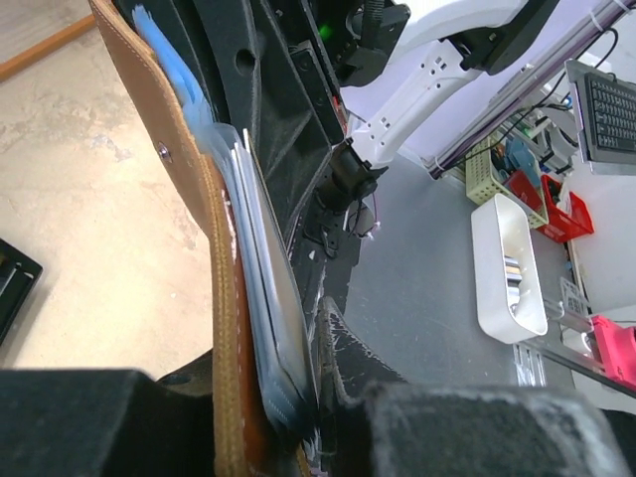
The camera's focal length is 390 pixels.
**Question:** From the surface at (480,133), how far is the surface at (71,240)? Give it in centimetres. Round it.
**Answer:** 79 centimetres

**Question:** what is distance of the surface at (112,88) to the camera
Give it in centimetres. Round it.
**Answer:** 61 centimetres

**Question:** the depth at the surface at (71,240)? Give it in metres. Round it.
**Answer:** 0.47 metres

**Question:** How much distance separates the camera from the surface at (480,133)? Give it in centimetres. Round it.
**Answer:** 85 centimetres

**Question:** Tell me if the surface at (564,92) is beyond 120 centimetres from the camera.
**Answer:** no

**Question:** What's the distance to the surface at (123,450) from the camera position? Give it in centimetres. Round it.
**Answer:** 3 centimetres

